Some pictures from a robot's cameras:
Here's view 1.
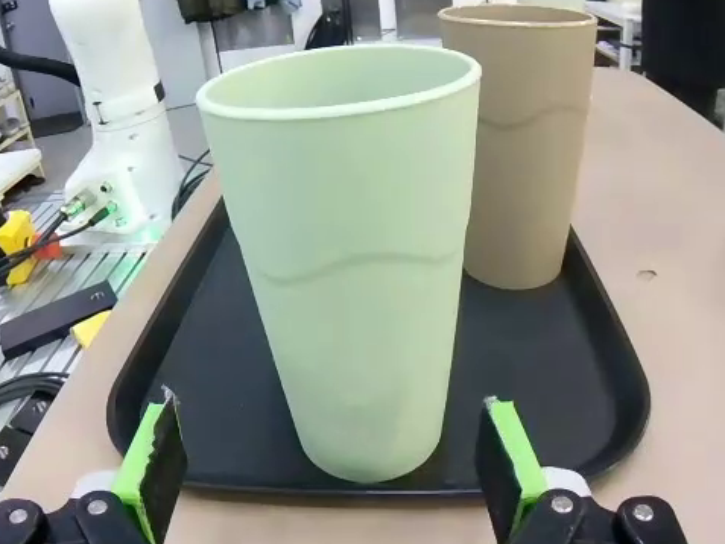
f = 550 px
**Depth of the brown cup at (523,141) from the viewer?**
about 26.6 cm

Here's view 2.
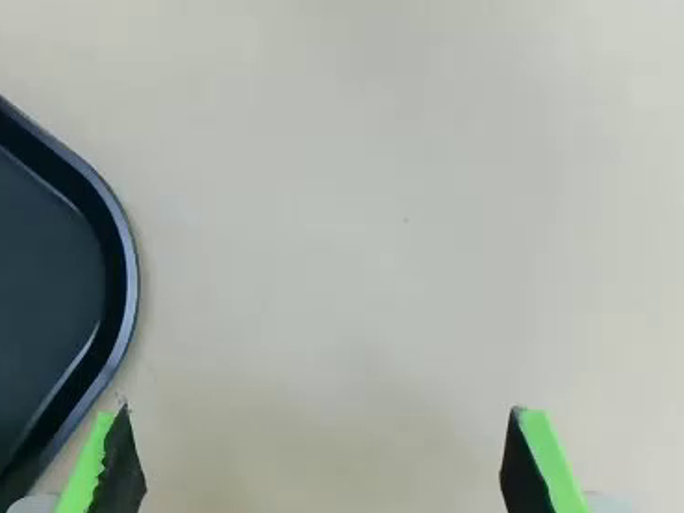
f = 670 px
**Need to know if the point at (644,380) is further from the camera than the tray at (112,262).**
yes

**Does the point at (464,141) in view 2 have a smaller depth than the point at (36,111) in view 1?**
yes

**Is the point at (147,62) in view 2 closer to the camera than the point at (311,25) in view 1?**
yes

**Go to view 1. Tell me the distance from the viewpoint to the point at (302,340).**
about 18.0 cm

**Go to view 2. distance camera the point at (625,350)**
about 27.5 cm

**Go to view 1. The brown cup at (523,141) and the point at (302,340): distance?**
about 16.0 cm

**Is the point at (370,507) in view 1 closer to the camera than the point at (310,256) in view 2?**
yes

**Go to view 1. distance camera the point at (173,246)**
about 40.5 cm

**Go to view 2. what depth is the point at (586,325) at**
about 27.3 cm

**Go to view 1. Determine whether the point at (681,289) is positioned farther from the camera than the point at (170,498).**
yes

